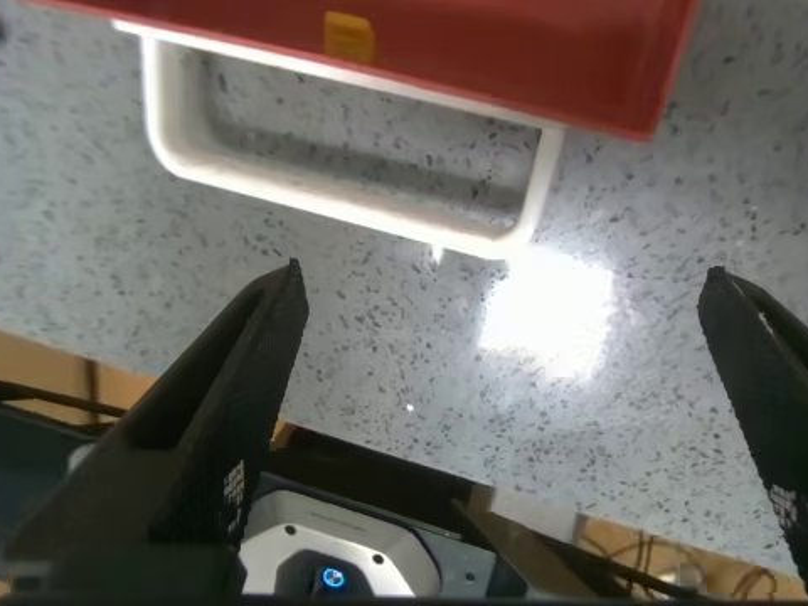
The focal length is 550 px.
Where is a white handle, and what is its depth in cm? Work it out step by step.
Position in the image: (192, 154)
Edge pixels: (145, 96), (545, 196)
Apparent span = sqrt((545 - 145)^2 + (196 - 96)^2) = 412 px
Real span ≈ 14.8 cm
Depth = focal length * real span / apparent span = 550 * 14.8 / 412 = 19.8 cm
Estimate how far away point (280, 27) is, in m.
0.207
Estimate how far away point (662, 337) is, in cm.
22.6
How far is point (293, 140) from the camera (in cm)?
22.6
